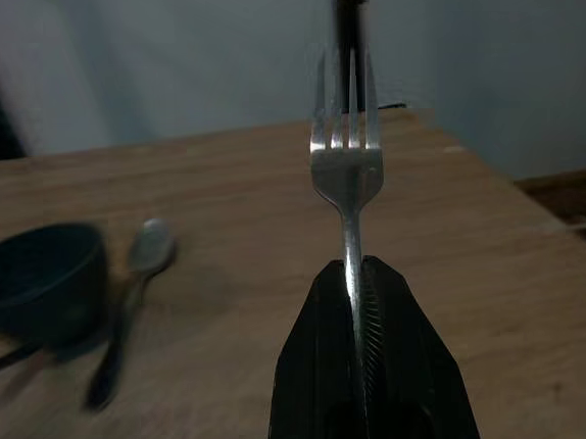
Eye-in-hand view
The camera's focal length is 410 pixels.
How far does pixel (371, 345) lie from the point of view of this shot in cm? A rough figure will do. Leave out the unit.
8
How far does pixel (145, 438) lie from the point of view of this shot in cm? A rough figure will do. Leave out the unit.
21
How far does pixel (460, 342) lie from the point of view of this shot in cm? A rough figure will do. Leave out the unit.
24
